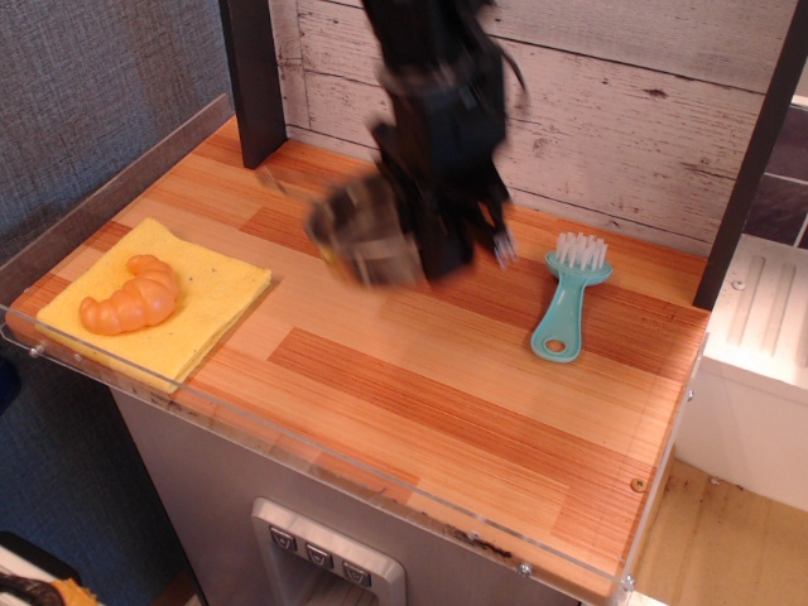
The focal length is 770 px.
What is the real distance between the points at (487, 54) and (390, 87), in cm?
4.6
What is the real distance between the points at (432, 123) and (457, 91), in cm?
1.7
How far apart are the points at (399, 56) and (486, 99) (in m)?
0.046
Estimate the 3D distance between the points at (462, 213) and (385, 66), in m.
0.074
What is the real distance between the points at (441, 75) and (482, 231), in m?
0.070
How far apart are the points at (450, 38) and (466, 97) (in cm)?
2.8
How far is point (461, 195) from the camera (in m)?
0.336
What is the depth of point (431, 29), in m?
0.304
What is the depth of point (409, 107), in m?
0.333
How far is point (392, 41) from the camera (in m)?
0.315
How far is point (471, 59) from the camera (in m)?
0.330
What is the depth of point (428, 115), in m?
0.326
